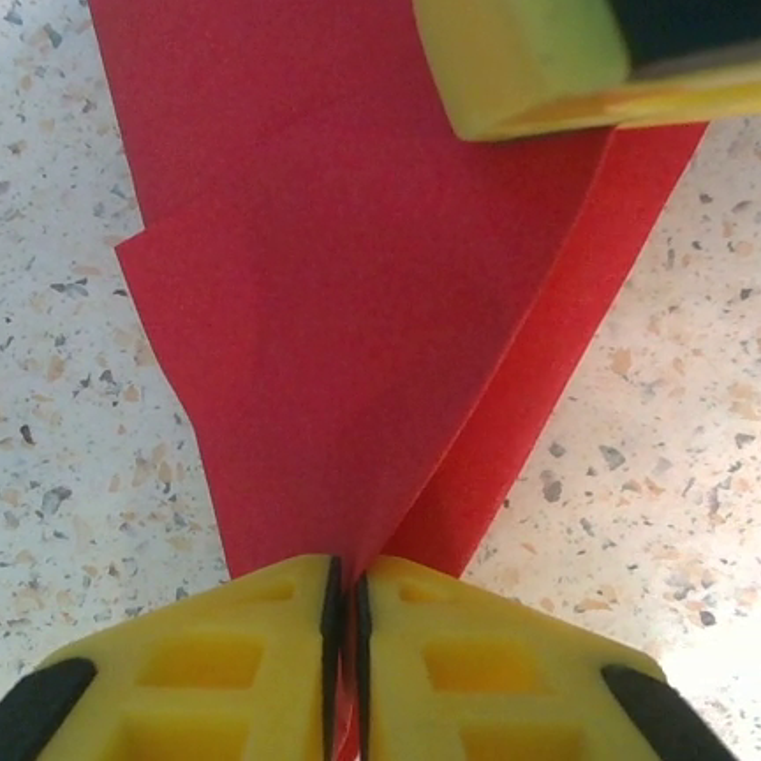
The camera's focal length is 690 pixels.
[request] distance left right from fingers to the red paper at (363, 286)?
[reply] The TCP must translate sideways to align with the red paper at (363, 286), by 0.2 cm to the right.
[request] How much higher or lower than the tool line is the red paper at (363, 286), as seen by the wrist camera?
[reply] The gripper's vertical error to the red paper at (363, 286), expressed in its own frame, is 3.4 cm up.
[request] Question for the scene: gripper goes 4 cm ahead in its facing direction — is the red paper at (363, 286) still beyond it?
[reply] No
